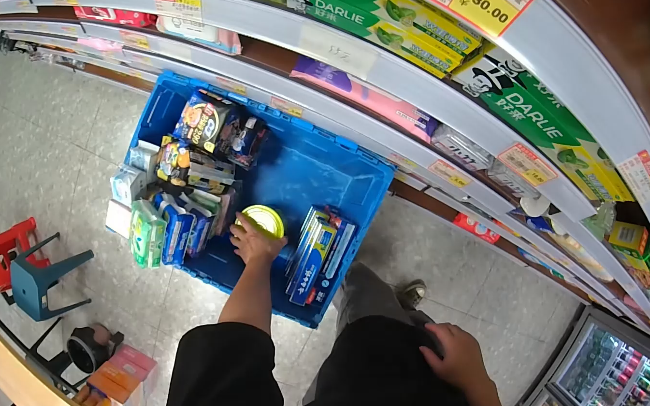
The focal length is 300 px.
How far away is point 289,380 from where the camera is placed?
1520 millimetres

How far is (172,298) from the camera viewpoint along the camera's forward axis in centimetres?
145.2

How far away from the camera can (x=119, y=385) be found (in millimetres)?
1123

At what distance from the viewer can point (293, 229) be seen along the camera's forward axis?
907 millimetres

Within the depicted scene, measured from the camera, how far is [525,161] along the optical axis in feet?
0.84

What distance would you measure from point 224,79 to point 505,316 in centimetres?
197.8

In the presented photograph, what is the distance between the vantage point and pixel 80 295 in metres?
1.38

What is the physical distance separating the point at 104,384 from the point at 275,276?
1376 millimetres

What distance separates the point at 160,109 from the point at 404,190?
97.1cm

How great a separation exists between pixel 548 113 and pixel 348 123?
0.29 metres

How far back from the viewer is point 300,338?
1.50 meters

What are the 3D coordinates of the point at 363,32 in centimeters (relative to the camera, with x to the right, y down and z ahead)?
(3.2, -14.1, 21.4)

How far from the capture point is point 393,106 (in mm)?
381

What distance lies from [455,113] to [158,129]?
674 millimetres

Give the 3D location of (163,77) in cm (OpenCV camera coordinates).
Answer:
(-37.6, -30.3, 57.9)

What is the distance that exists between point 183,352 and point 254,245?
364 millimetres

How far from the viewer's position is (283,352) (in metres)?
1.53

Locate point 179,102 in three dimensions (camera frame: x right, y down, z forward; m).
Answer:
(-0.376, -0.270, 0.679)
